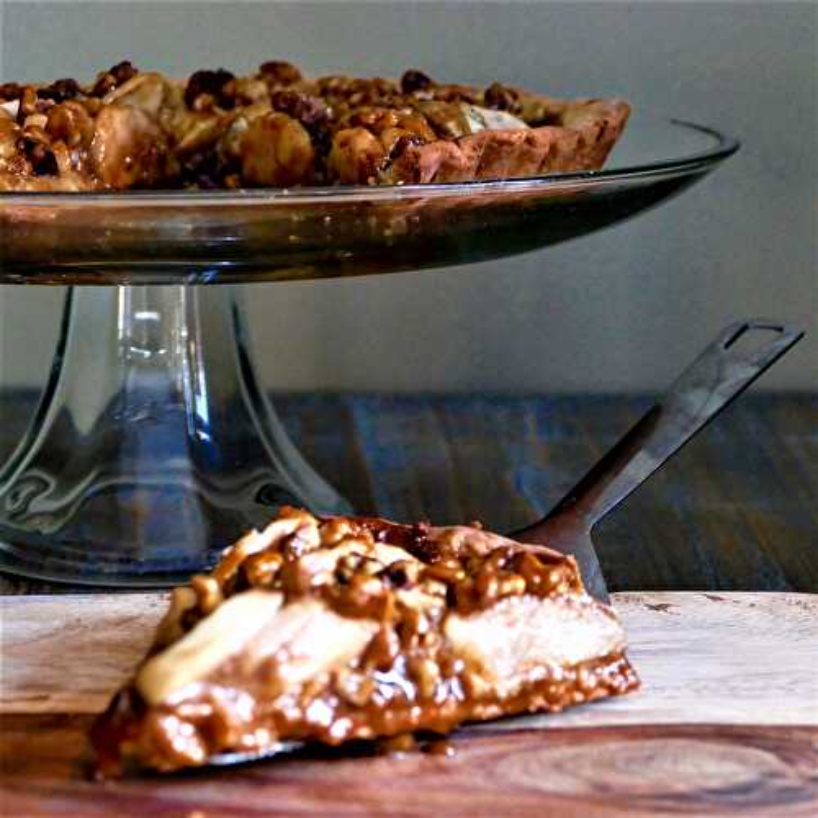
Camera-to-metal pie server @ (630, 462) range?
66.4 cm
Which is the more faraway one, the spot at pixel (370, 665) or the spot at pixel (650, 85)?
the spot at pixel (650, 85)
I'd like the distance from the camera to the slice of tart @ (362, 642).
55.5 cm
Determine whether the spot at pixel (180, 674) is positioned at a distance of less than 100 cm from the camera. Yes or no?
yes
